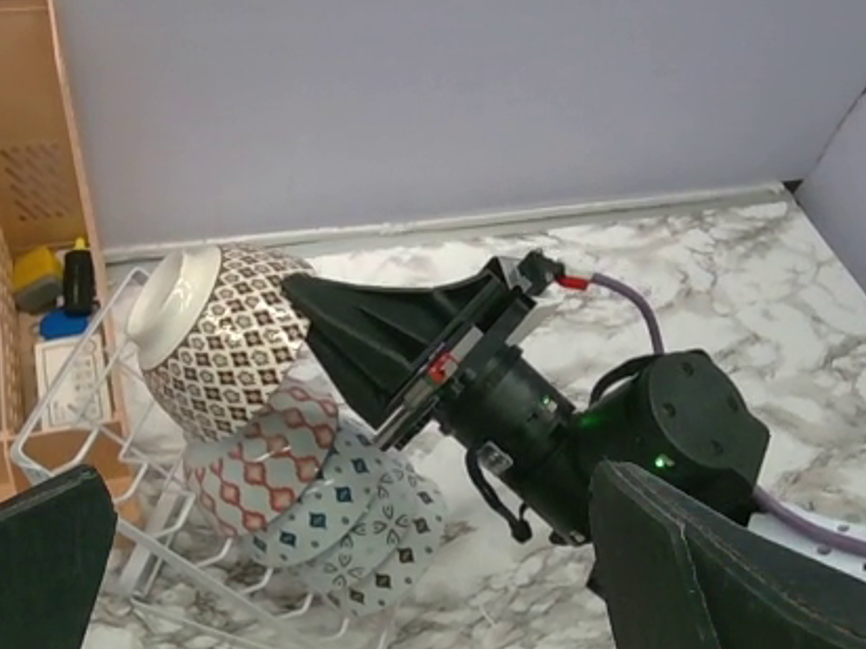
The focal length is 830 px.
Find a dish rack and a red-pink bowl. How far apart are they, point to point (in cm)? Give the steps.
Dish rack: at (99, 433), depth ≈ 62.3 cm
Red-pink bowl: at (267, 463), depth ≈ 48.8 cm
Difference across the image ≈ 14.8 cm
Depth difference = 62.3 − 48.8 = 13.5 cm
Distance = √(difference across the image² + depth difference²) = √(14.8² + 13.5²) = 20.0 cm
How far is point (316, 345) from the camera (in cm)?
42.0
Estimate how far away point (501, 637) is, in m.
0.649
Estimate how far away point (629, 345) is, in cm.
84.3
